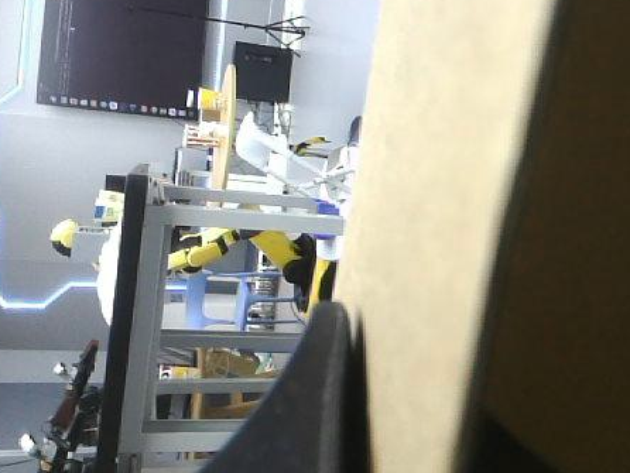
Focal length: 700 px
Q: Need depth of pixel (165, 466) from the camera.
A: Around 1.622 meters
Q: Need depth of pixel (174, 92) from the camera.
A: Around 4.435 meters
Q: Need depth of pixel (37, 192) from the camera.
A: Around 4.494 meters
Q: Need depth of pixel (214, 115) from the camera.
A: Around 3.656 meters
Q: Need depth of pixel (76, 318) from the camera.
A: Around 4.720 meters
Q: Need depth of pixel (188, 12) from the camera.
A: Around 4.363 meters
